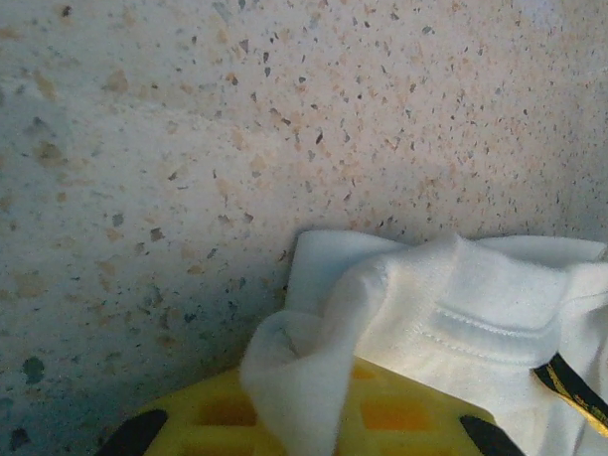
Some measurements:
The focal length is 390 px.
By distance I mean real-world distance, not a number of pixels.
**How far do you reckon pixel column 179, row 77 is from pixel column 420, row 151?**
8.0 cm

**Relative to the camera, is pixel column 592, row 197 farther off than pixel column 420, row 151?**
yes

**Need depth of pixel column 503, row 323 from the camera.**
12.3 cm

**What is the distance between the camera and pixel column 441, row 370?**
11.6 cm

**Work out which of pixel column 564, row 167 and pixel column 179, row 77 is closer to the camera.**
pixel column 179, row 77

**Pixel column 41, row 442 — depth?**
6.6 cm

